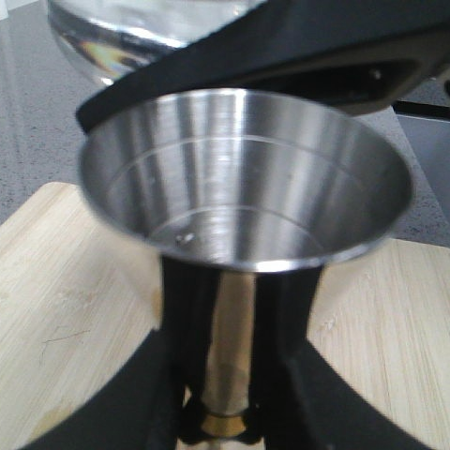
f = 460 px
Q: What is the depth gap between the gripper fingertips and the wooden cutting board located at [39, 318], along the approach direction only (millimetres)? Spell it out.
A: ninety-one millimetres
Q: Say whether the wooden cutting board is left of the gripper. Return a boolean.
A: true
